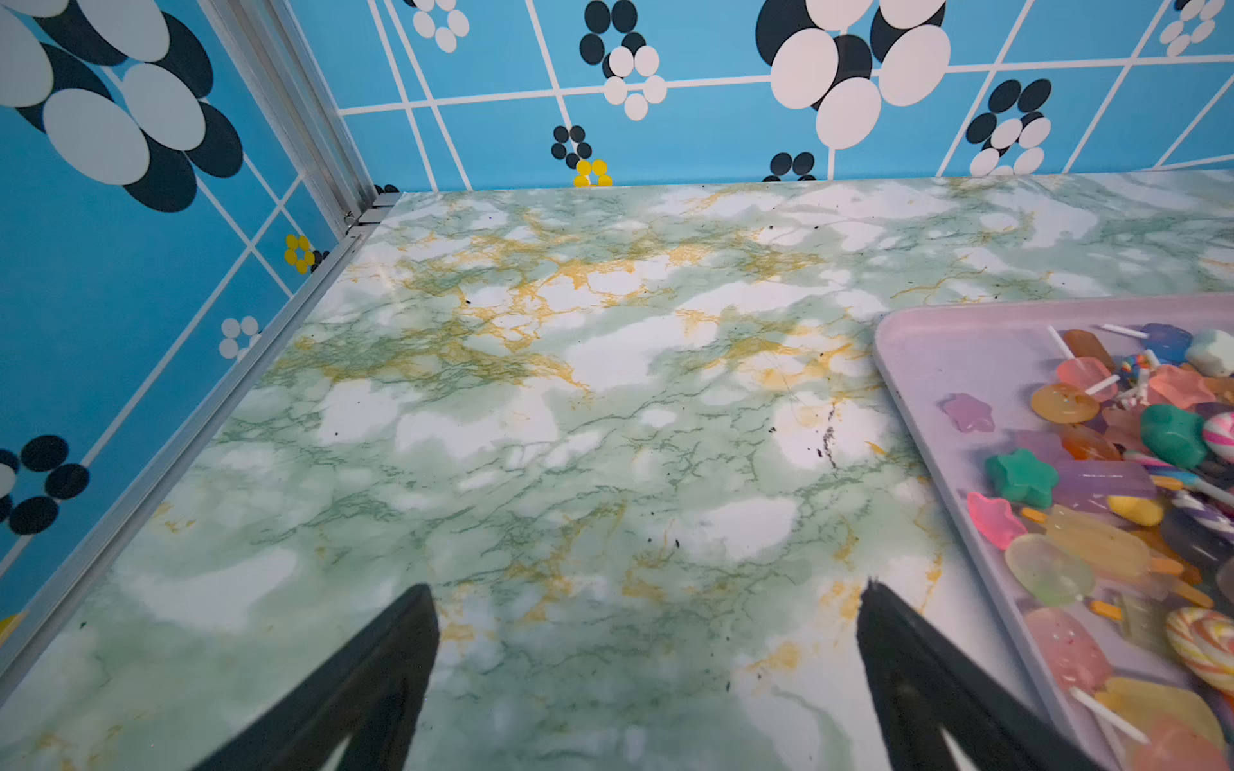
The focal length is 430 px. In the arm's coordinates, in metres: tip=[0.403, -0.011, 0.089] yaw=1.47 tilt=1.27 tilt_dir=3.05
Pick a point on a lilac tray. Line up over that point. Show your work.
Lilac tray: at (983, 351)
Spot straight below the gripper: (645, 689)
Gap right in the picture ≈ 0.193 m
Gap up in the picture ≈ 0.145 m
Picture right, in the arm's axes = (cos(yaw), sin(yaw)) = (cos(1.47), sin(1.47)) = (0.101, 0.995)
Picture up, in the arm's axes = (-sin(yaw), cos(yaw)) = (-0.995, 0.101)
Move = gap right * picture right + gap up * picture up = 0.193 * (0.101, 0.995) + 0.145 * (-0.995, 0.101) = (-0.125, 0.207) m
New position = tip + move = (0.403, -0.011) + (-0.125, 0.207) = (0.278, 0.196) m
Length of the move = sqrt((-0.125)^2 + 0.207^2) = 0.242 m
Already lined up (within 0.02 m)? 0.242 >= 0.02, so no
